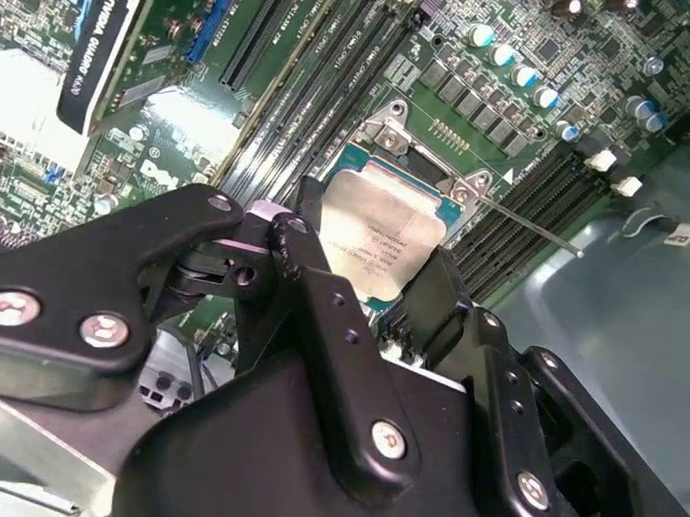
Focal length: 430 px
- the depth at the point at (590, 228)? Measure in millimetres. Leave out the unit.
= 227
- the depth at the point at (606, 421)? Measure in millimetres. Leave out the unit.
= 98
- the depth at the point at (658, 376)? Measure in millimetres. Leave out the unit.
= 160
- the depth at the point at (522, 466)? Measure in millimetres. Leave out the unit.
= 70
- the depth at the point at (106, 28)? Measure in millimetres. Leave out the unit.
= 121
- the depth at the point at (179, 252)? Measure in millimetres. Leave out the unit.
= 88
